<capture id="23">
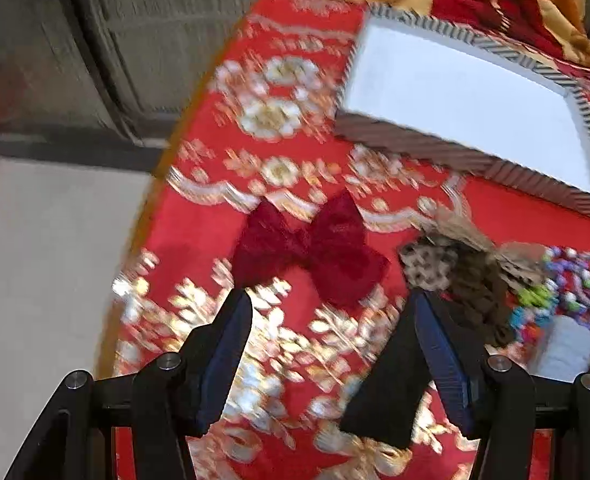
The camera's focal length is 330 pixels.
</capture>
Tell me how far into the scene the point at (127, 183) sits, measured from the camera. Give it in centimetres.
124.6 cm
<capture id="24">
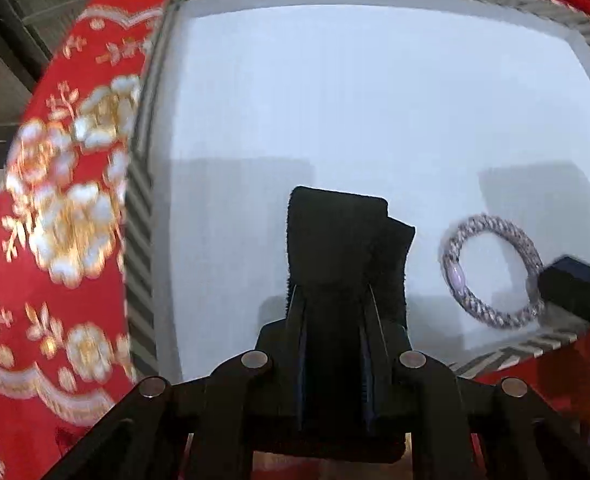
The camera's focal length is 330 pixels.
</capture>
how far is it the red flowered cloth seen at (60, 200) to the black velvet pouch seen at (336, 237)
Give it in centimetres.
16.0 cm
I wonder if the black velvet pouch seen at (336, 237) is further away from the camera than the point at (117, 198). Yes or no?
no
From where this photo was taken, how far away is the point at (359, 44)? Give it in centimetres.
17.8 cm
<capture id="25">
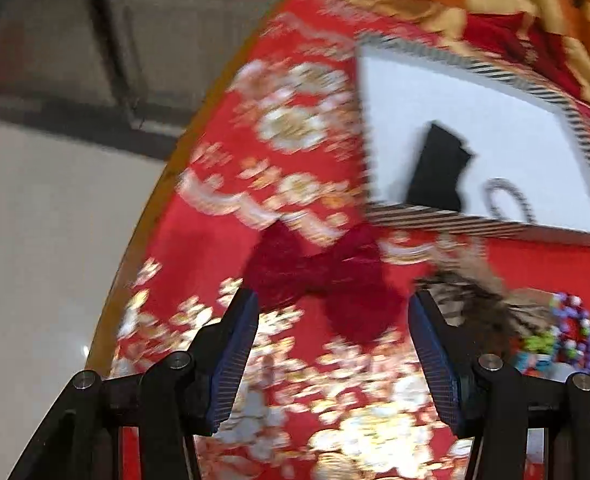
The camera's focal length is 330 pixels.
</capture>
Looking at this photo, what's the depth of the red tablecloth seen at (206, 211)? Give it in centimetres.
24.5 cm
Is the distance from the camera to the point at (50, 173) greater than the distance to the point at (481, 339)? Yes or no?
yes
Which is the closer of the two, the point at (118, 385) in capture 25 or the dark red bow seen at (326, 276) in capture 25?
the point at (118, 385) in capture 25
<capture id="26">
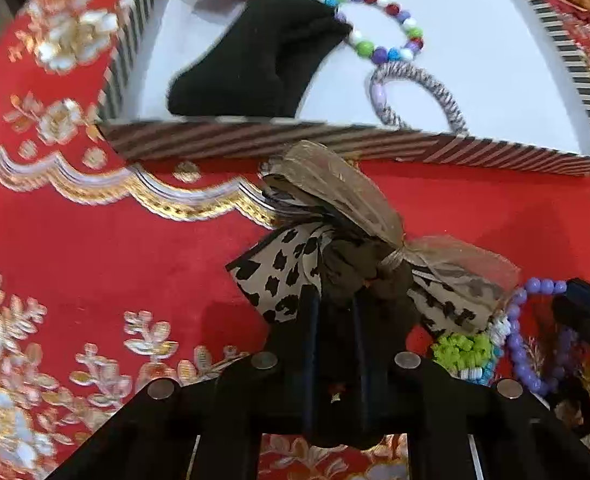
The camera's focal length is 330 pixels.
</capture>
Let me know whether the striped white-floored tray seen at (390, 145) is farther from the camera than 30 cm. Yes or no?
no
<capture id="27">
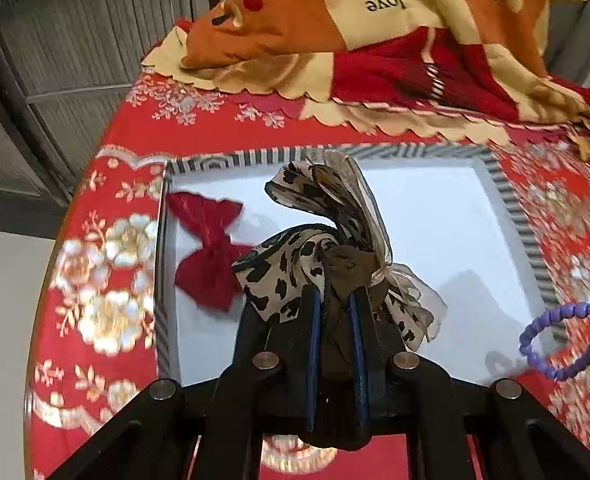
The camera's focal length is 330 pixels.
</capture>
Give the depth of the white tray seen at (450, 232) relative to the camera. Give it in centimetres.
29.8 cm
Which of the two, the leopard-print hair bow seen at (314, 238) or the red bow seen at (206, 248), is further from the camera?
the red bow
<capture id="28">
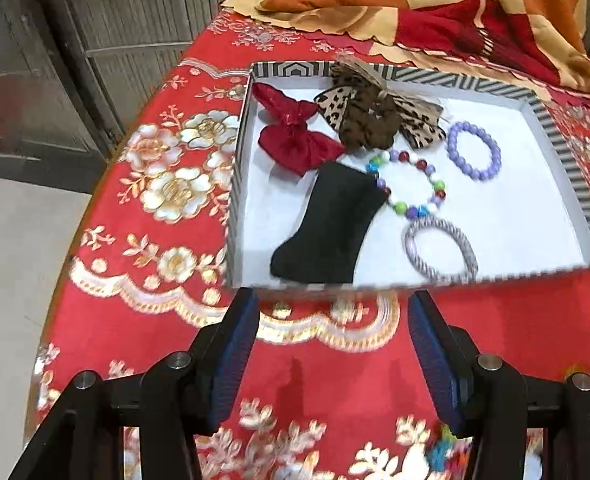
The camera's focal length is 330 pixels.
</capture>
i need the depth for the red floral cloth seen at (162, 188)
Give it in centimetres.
27.7 cm
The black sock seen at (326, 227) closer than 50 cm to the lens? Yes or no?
yes
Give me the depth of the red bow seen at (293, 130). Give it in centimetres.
27.1 cm
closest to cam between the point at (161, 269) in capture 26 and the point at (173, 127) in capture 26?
the point at (173, 127) in capture 26
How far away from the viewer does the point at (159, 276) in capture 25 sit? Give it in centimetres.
21.9 cm
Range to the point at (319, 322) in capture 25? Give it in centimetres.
22.7 cm
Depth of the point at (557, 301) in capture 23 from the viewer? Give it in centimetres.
21.9 cm
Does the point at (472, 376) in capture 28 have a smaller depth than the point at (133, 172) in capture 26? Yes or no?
yes
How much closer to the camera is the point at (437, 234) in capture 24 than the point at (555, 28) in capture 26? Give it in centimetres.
4.0 cm
